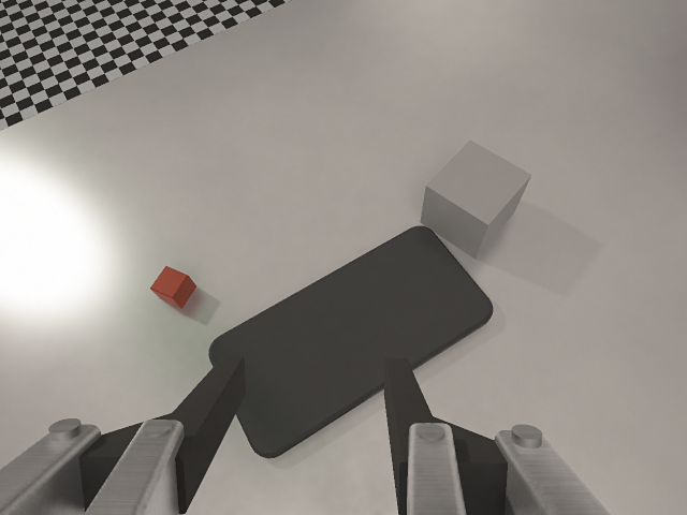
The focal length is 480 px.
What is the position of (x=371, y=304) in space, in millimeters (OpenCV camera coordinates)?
(17, 27, 281)

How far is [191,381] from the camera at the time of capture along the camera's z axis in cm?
27.4

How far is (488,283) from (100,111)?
0.33 metres

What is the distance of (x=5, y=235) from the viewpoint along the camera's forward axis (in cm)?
32.9

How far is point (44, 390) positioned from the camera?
0.28 m

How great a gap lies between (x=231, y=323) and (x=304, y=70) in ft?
0.72

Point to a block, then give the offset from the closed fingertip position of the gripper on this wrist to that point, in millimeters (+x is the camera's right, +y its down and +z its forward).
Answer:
(173, 287), offset (-94, -11, 170)

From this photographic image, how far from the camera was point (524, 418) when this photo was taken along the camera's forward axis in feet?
0.83

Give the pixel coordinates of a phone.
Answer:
[349,337]

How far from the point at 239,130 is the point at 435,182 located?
0.17 m

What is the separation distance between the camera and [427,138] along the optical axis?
0.35 meters

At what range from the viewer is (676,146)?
13.11 inches

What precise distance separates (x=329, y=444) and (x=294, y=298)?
8.4cm

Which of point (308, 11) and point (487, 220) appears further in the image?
point (308, 11)

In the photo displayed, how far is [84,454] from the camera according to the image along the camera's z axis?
0.07m

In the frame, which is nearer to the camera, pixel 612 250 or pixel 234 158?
pixel 612 250

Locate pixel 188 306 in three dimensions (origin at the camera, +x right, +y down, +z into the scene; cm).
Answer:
(-9.6, 3.0, 29.6)

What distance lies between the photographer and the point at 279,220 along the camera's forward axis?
323 millimetres
